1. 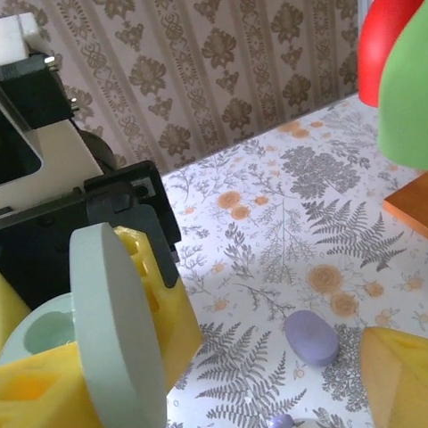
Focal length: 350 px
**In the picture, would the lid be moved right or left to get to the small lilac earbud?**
right

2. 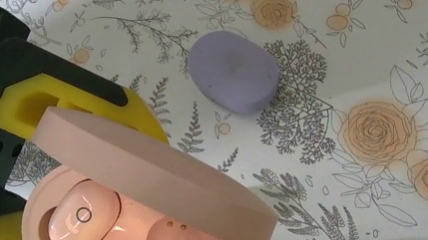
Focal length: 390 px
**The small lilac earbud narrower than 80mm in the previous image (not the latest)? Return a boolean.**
true

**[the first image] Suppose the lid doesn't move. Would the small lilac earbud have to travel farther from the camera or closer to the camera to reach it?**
closer

